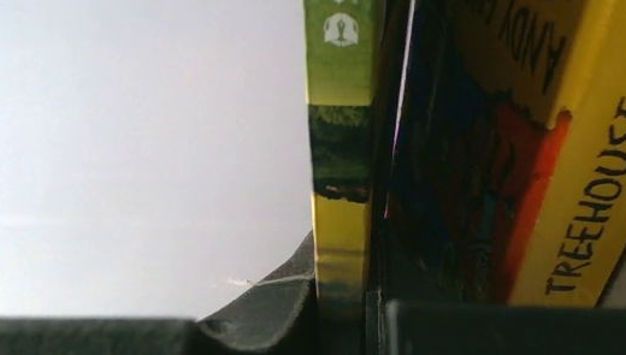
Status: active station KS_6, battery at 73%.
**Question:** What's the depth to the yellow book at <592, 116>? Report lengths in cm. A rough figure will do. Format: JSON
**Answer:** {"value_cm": 8}

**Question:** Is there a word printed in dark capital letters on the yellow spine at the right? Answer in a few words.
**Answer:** Yes, there is.

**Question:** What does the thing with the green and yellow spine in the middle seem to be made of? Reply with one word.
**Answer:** Paper

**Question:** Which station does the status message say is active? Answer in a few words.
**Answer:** Station KS_6

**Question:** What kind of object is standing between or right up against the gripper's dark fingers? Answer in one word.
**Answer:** Book

